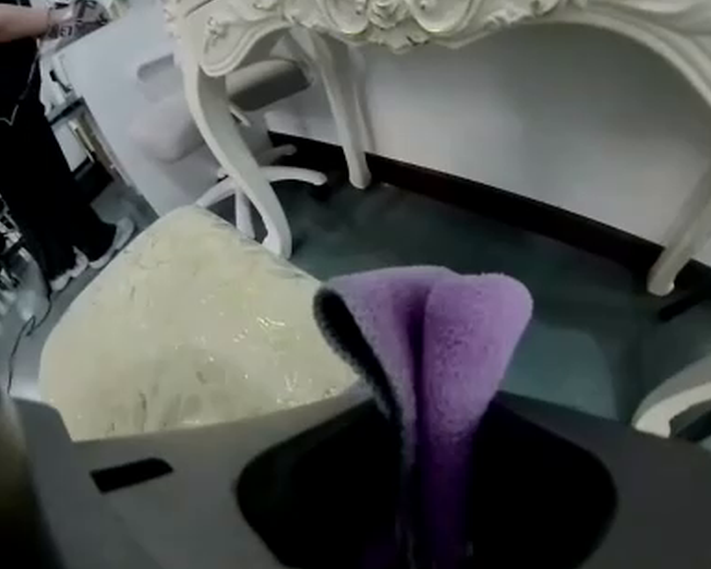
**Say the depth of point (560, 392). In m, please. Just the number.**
0.425

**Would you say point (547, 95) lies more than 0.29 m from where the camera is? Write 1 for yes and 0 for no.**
1

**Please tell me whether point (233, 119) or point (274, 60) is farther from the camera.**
point (274, 60)

